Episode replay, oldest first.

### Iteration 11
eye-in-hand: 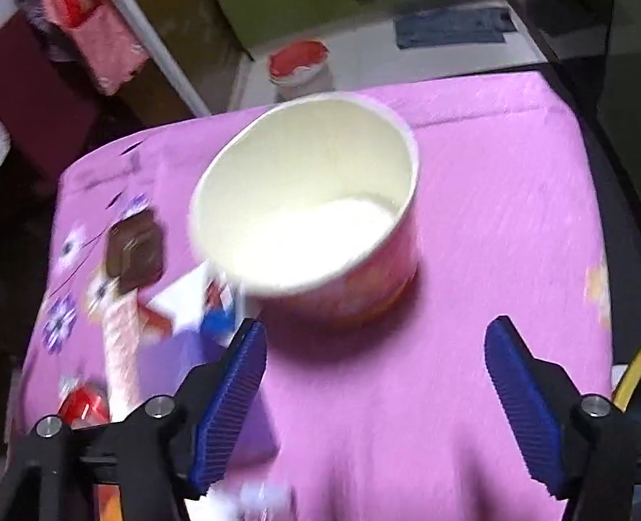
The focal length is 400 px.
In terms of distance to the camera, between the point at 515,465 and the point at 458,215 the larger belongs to the point at 458,215.
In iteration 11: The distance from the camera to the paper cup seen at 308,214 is 27.9 cm.

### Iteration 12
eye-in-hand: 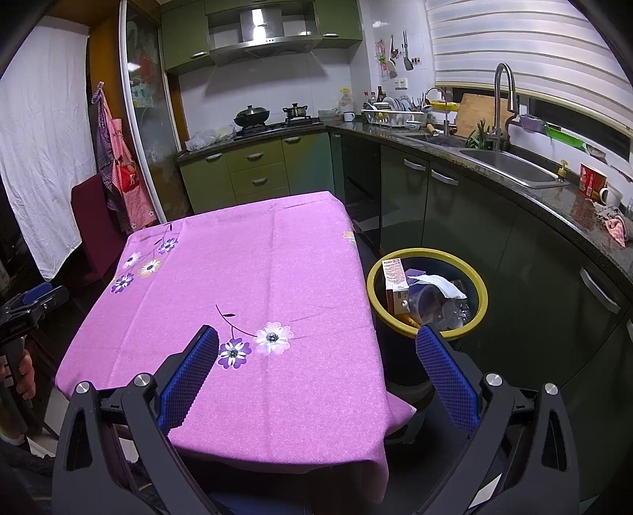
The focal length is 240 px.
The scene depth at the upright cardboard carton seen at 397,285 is 39.4 cm.
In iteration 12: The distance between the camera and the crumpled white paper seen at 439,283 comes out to 40.3 cm.
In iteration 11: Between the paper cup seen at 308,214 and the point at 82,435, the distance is 22.2 cm.
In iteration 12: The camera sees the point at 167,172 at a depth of 149.3 cm.
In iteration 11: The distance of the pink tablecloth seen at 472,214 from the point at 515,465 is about 16.6 cm.
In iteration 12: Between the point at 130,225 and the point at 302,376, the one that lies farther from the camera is the point at 130,225.
